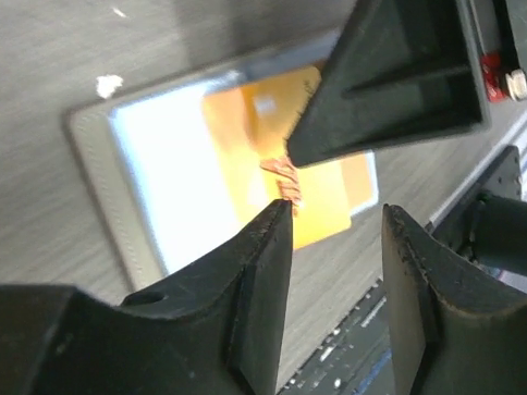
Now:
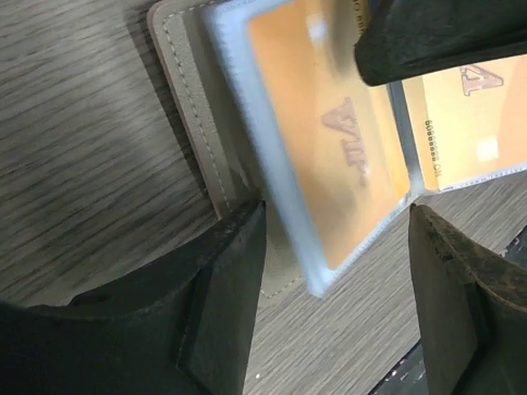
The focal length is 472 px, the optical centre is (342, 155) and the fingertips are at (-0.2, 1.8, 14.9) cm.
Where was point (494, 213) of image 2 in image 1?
[354, 265]
